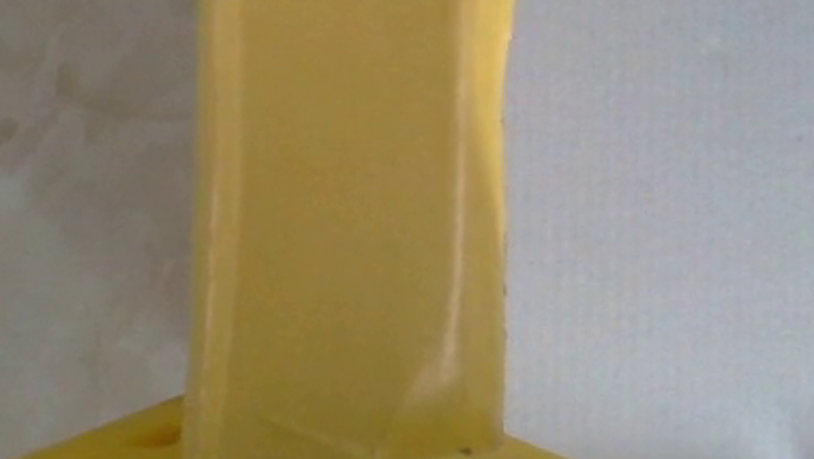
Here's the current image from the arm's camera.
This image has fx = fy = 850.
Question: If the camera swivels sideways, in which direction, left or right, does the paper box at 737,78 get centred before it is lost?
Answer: Right

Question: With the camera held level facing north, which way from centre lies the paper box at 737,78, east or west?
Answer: East

